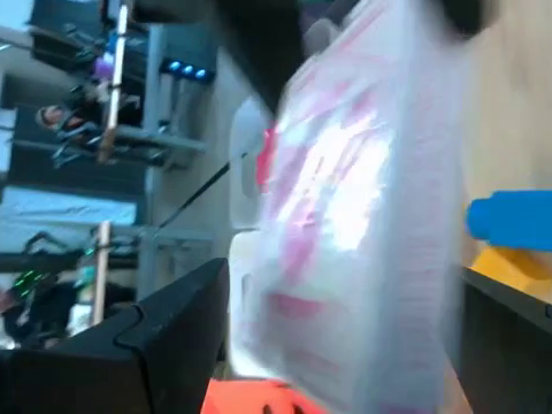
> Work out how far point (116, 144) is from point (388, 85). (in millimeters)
Around 3961 mm.
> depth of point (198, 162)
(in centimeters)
Around 380.6 cm.
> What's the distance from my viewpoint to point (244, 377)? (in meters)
Around 0.342 m.
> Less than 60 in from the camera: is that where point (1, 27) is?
No.
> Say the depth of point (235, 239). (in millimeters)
Around 398 mm.
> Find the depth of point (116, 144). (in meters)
Around 3.672 m.
